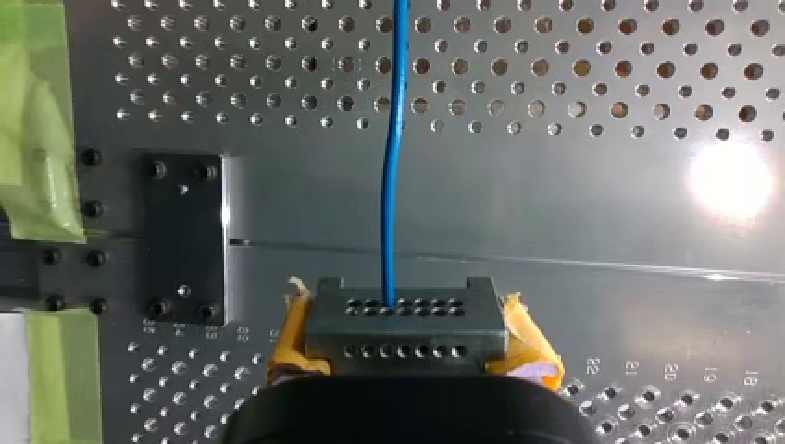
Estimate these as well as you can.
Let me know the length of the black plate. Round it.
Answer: I'd say 10cm.
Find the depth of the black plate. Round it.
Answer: 32cm.
